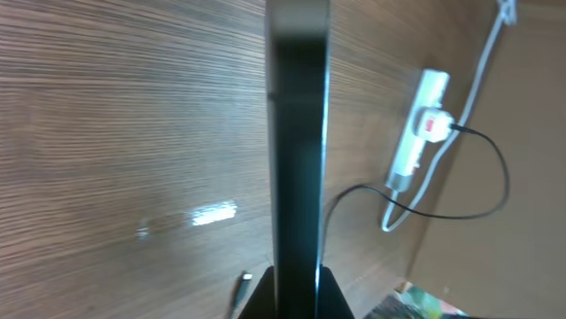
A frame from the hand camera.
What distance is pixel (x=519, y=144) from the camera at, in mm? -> 768 millimeters.
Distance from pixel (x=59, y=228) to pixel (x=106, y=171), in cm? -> 4.3 centimeters.
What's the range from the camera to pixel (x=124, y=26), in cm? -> 19.0 centimeters.
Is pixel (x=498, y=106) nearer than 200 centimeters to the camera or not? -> Yes.
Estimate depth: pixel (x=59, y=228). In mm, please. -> 203 millimeters.
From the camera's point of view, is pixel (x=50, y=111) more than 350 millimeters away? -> No.
